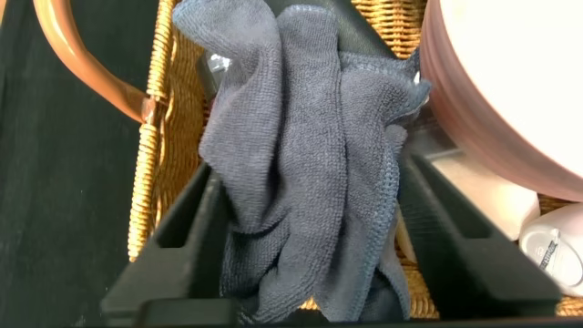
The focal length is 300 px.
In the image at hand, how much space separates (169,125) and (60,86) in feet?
0.47

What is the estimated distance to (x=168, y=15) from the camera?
17.2cm

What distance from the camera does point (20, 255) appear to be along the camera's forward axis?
22.0 cm

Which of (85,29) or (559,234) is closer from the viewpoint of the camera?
(559,234)

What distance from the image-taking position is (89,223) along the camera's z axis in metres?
0.22

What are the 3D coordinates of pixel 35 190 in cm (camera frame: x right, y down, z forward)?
(-19.6, 2.2, 22.8)

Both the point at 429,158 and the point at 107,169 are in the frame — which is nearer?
the point at 429,158

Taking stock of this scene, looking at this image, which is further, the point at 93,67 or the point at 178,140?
the point at 178,140

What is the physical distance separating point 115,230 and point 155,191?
0.290 ft

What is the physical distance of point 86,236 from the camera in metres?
0.22

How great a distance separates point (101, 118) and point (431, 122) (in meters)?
0.24

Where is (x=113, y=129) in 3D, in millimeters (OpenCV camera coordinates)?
(-137, -26, 233)

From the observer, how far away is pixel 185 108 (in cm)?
19.2

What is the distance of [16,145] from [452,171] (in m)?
0.32

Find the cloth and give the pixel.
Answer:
(301, 137)

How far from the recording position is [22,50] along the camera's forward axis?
251 mm

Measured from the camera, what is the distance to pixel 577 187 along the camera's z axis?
10.0cm

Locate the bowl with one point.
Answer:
(519, 82)

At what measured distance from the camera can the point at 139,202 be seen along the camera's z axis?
0.15 m
